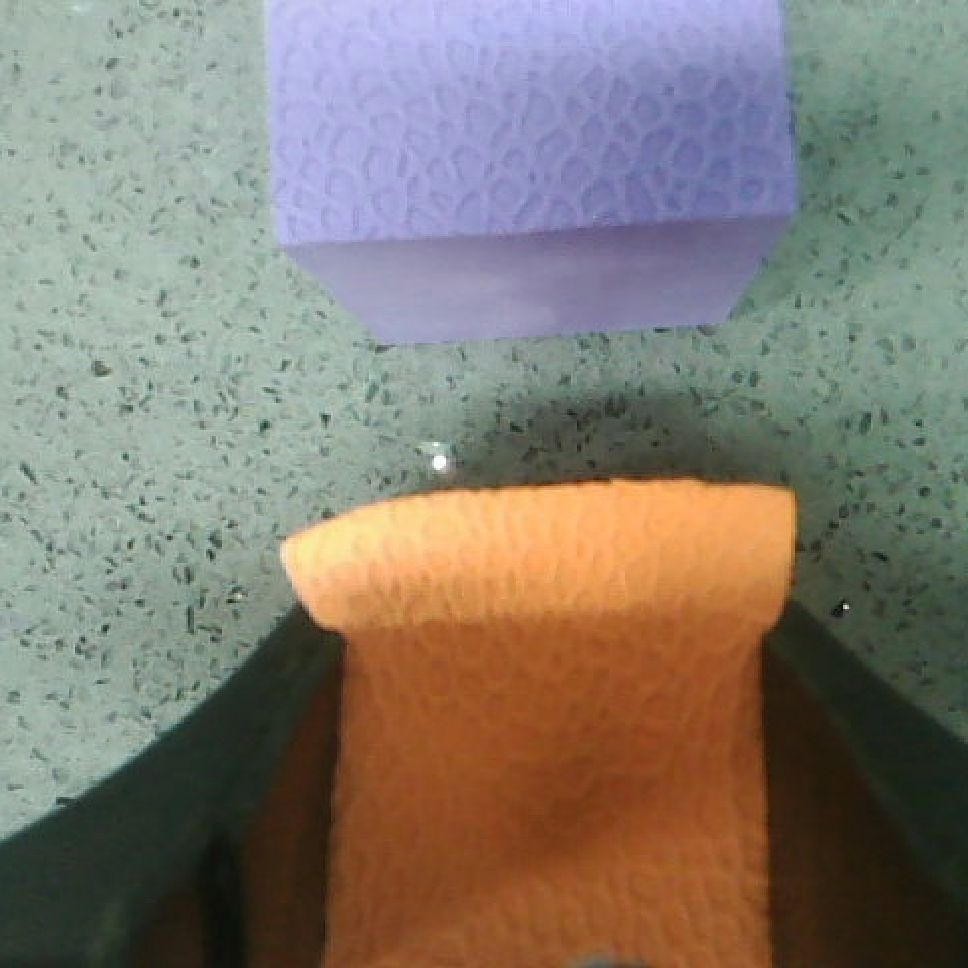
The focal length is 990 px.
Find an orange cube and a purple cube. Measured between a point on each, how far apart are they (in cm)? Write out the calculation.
Orange cube: pixel (545, 767), depth ≈ 10.3 cm
Purple cube: pixel (529, 152), depth ≈ 11.4 cm
Offset across the image ≈ 6.7 cm
Depth offset = 11.4 − 10.3 = 1.1 cm
Total distance = √(offset across the image² + depth offset²) = √(6.7² + 1.1²) = 6.8 cm
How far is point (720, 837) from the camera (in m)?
0.102
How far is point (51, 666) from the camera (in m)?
0.170
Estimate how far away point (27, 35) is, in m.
0.181
